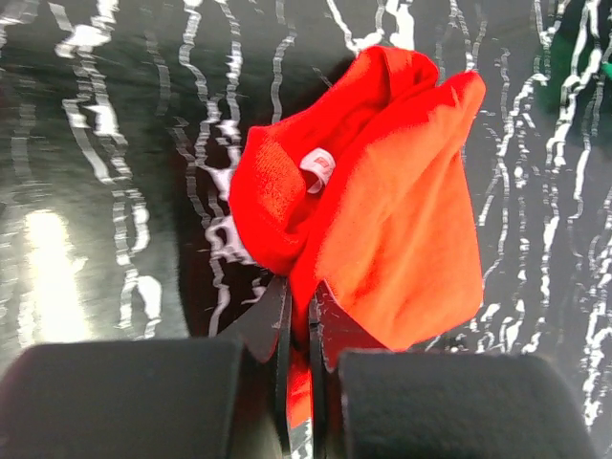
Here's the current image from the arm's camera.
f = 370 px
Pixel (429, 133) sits 17cm from the camera.
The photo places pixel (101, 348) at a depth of 3cm.
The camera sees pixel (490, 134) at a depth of 31cm.
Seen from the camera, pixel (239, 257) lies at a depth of 24cm.
